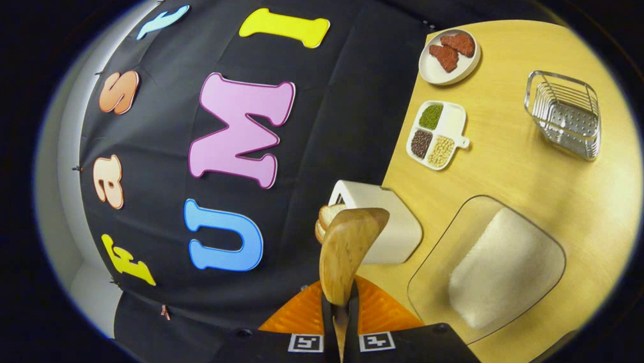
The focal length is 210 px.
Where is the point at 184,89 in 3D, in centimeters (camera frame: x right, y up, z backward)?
(-45.6, 33.9, -49.3)

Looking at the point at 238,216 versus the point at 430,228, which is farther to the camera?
the point at 238,216

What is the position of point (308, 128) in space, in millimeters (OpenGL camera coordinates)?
(-42, 183, -607)

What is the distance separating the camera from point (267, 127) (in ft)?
1.925

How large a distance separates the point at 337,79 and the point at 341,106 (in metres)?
0.105

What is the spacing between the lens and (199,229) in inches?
24.95

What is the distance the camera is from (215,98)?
52.7cm

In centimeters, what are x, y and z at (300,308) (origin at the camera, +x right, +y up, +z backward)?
(-1.3, -7.6, -9.0)

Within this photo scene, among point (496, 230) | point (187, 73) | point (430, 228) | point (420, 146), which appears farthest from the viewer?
point (187, 73)

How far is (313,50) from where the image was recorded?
1.731 feet

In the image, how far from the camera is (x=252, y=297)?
2.205 ft

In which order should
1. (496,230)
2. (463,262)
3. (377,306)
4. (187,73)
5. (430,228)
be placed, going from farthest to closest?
(187,73) → (430,228) → (463,262) → (496,230) → (377,306)

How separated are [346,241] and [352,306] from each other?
0.041 m

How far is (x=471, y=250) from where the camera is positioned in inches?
9.97

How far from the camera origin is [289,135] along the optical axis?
605 mm

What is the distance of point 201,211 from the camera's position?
0.617 meters

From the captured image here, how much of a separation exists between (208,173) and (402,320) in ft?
2.203

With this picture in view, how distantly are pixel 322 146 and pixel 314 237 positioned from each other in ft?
1.201

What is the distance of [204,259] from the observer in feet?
2.098

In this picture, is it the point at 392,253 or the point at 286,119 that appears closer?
the point at 392,253

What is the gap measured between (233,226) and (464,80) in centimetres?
81.0

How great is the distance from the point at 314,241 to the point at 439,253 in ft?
1.577

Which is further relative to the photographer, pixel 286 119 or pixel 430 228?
pixel 286 119
